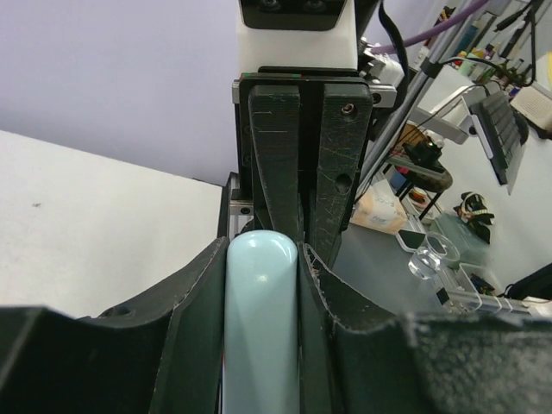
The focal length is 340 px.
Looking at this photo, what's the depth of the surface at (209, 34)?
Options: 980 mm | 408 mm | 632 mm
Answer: 632 mm
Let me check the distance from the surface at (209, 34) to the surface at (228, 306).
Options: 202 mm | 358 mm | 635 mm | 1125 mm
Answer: 635 mm
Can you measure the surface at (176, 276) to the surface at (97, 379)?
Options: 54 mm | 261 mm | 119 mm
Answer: 54 mm
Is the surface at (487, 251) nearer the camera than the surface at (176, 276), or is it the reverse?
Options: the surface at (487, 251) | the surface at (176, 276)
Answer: the surface at (176, 276)
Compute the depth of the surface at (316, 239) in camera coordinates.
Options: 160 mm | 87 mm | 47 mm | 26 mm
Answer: 160 mm
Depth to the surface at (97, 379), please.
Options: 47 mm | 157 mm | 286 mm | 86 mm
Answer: 47 mm
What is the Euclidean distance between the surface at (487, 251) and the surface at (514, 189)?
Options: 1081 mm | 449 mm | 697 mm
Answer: 449 mm
